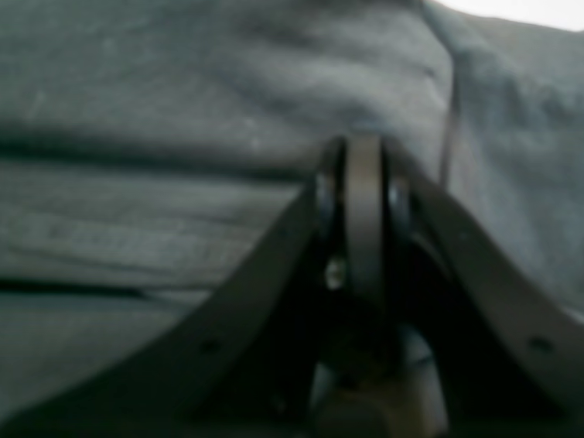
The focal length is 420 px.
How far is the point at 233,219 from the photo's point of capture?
12.6 cm

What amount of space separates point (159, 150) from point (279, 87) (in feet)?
0.128

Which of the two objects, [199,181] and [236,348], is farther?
[199,181]

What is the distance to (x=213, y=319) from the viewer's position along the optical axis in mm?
66

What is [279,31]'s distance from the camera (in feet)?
0.424

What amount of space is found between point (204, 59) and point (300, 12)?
32mm

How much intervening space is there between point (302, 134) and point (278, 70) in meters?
0.021

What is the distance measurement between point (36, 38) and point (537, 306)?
148 millimetres

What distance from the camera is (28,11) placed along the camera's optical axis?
135 mm

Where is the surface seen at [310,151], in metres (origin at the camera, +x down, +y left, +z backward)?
(-0.020, -0.006, -0.127)

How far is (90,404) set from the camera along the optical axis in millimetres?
55

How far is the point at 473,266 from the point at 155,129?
0.321 ft

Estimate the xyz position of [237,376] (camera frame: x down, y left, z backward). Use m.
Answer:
(0.020, 0.007, -0.058)

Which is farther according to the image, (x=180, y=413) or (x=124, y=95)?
(x=124, y=95)

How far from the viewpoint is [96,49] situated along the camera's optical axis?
13.3 centimetres

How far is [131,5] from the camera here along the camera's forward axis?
0.431 ft

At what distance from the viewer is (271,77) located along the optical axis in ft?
0.424

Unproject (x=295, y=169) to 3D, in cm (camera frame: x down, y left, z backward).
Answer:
(-1.5, -0.2, -12.7)

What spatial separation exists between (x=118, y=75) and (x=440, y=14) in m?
0.102

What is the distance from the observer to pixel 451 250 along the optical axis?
0.074 m
